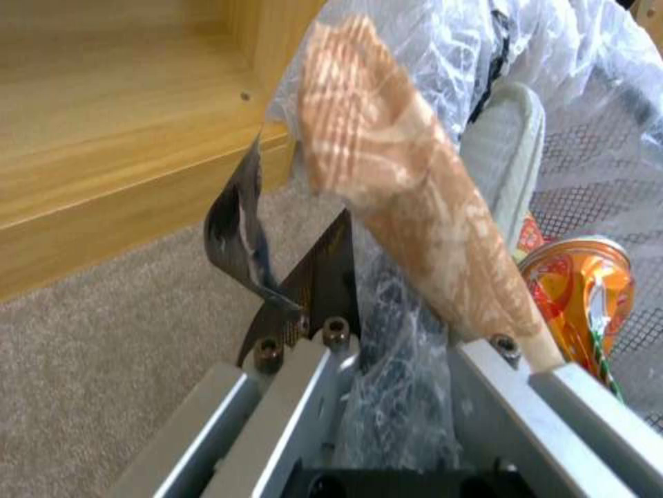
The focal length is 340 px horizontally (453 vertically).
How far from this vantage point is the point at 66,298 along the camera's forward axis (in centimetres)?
38.0

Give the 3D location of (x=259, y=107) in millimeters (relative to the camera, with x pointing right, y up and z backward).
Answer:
(-102, 156, -487)

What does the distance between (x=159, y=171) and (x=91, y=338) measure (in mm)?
158

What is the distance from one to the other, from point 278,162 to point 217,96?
0.360ft

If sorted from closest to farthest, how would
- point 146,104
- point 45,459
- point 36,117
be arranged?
point 45,459
point 36,117
point 146,104

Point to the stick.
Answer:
(414, 220)

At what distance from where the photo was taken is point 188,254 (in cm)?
45.1

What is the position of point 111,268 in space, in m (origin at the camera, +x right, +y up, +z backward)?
(-0.267, -0.015, -0.410)

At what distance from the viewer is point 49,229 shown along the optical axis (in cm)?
33.5

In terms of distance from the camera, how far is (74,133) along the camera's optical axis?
14.55 inches

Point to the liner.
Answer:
(394, 387)

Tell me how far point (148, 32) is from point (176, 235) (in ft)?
0.760

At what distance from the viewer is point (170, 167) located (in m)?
0.391

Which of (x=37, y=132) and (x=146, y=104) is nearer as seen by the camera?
(x=37, y=132)

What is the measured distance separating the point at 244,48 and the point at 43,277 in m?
0.358

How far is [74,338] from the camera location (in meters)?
0.366

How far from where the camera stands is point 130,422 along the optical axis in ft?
1.151

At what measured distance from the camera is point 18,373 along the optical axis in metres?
0.337

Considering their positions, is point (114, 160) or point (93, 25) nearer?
point (114, 160)
